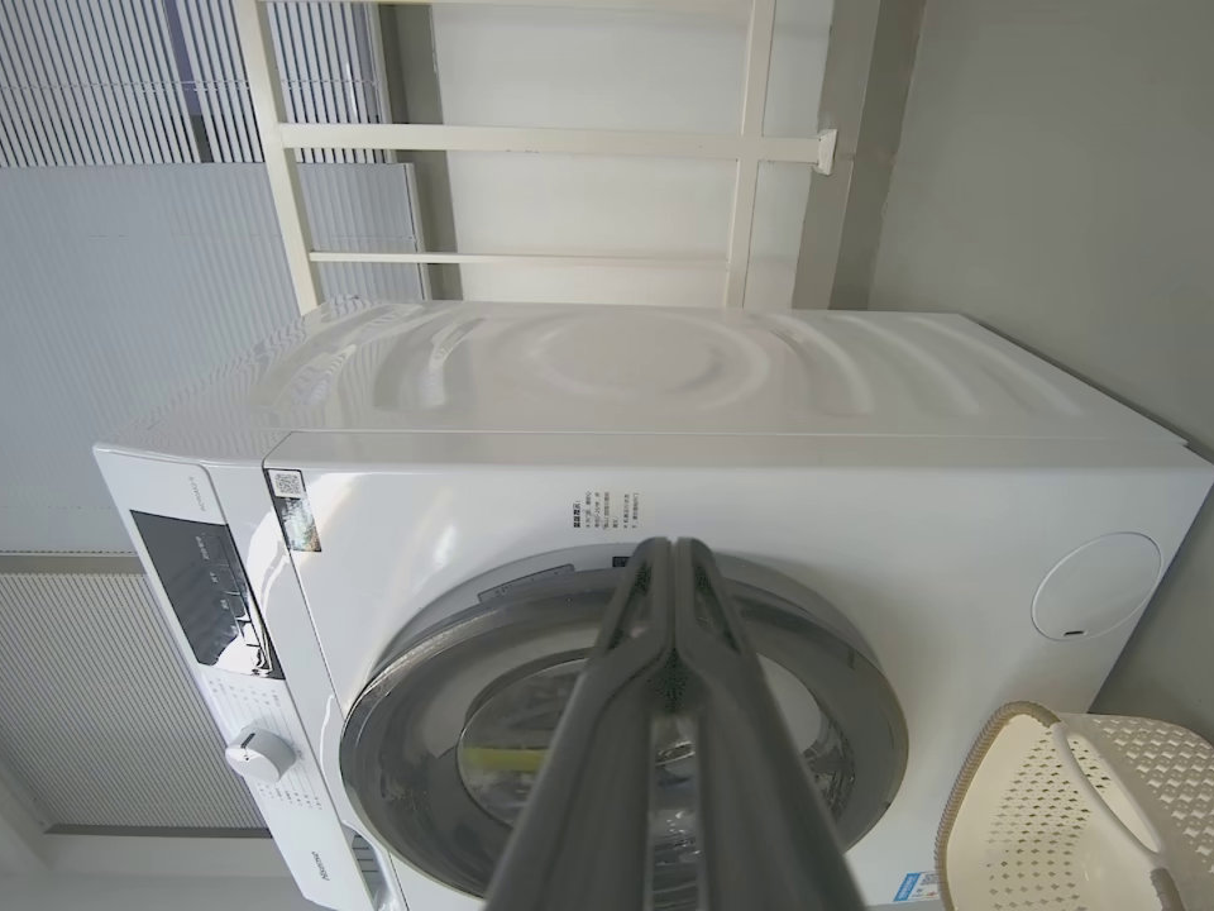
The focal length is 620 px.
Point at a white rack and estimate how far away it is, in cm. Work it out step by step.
Position in the image: (748, 147)
Endpoints: (264, 156), (832, 156)
Size in the image = 832 - 264 = 568 px
Real size ~ 89.1 cm
Distance from the camera = focal length * real size / size in the image = 620 * 89.1 / 568 = 97.3 cm
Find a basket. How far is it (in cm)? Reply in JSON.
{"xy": [1164, 826], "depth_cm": 36.1}
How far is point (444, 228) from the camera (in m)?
1.115
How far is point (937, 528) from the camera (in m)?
0.429
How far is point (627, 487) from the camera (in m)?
0.405
